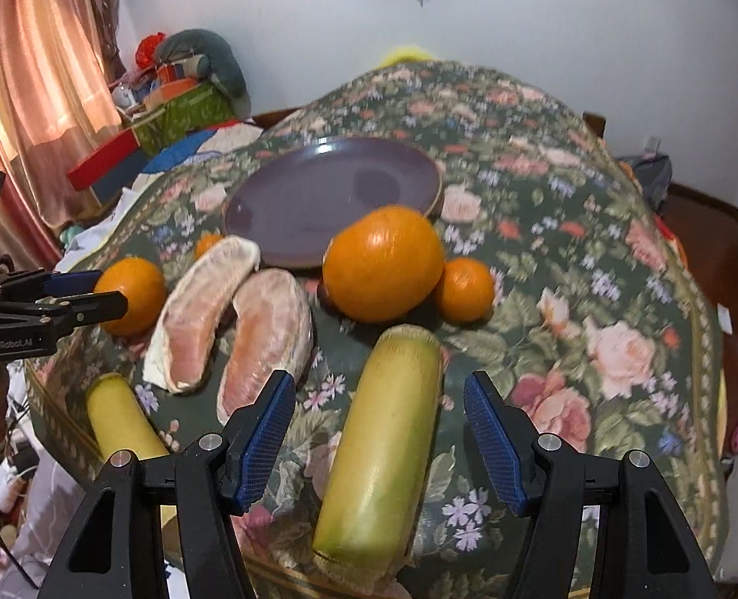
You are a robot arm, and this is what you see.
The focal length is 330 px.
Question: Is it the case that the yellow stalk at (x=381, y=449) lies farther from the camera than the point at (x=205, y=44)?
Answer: no

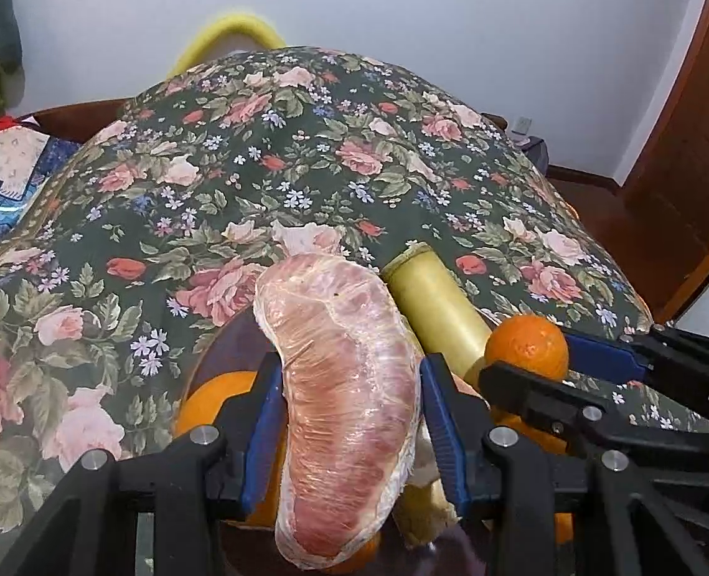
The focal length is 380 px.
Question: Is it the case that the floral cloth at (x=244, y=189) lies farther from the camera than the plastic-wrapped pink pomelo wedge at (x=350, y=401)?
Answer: yes

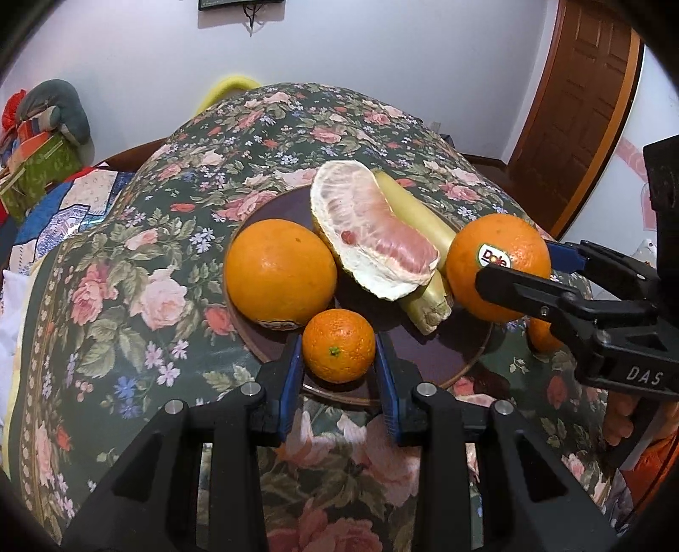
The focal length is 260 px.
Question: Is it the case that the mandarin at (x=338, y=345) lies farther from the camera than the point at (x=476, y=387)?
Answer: no

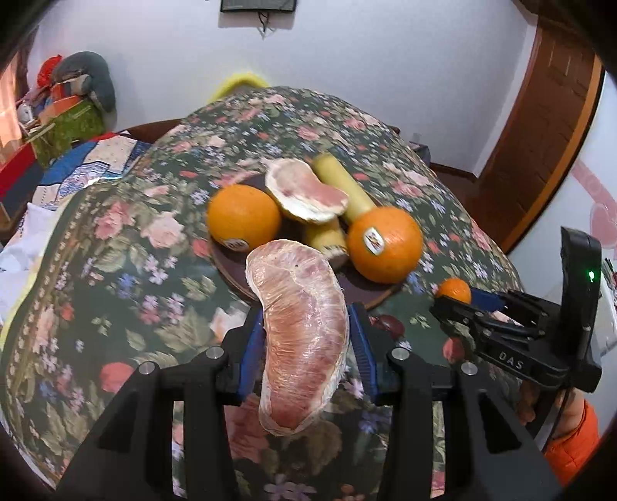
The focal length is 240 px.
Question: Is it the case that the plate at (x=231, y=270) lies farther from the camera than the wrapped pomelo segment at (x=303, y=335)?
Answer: yes

